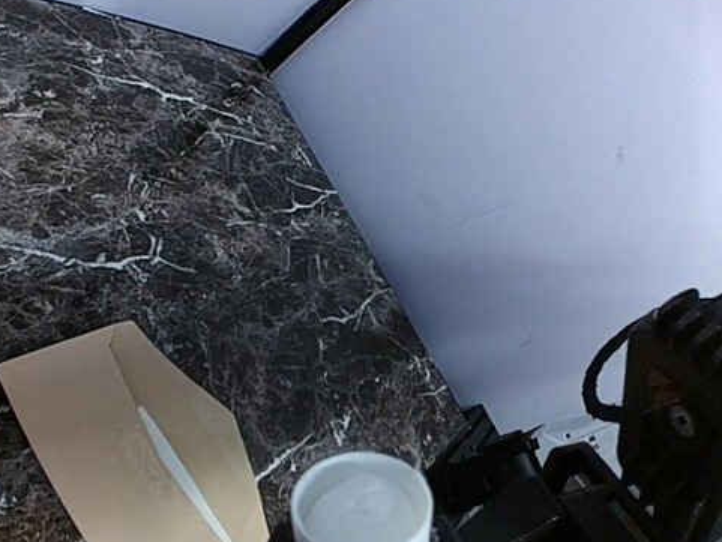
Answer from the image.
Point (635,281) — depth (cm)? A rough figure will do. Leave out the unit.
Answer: 67
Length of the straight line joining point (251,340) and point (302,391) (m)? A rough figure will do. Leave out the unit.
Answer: 0.07
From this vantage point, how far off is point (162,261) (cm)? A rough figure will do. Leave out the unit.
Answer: 46
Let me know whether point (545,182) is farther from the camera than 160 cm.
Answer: no
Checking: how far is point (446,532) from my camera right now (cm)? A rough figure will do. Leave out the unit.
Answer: 8
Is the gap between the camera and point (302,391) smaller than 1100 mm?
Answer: yes
